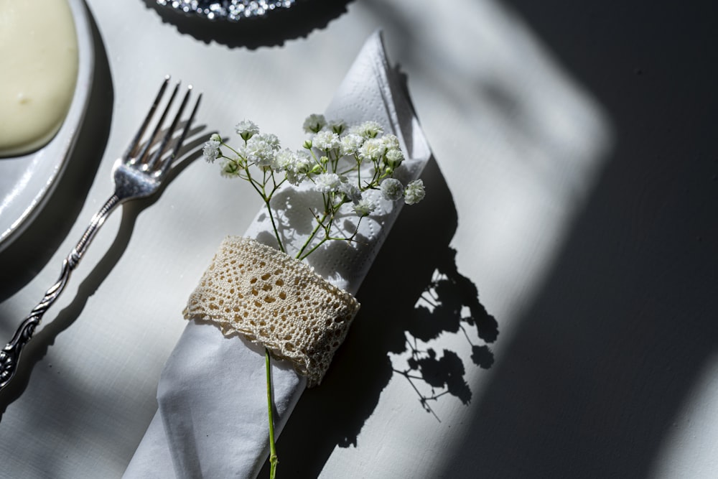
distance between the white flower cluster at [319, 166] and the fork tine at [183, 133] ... 10.0 cm
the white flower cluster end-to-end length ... 10.3 cm
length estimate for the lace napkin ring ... 7.2 cm
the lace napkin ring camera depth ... 45.6 cm
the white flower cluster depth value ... 45.0 cm
